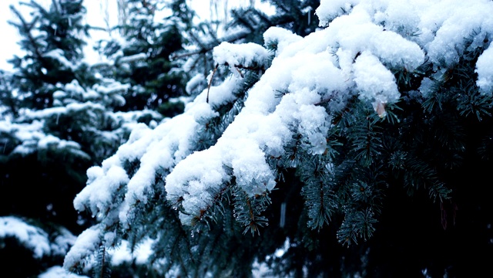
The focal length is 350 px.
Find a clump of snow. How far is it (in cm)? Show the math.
Location: (240, 55)
Endpoints: (212, 53), (268, 55)
Span in the image = sqrt((268 - 212)**2 + (55 - 53)**2) = 56 px
True span ~ 10.0 cm
Distance = focal length * true span / span in the image = 350 * 10.0 / 56 = 62.5 cm
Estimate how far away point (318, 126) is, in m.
0.445
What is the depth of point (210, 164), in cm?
49.9
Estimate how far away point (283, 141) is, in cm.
48.4
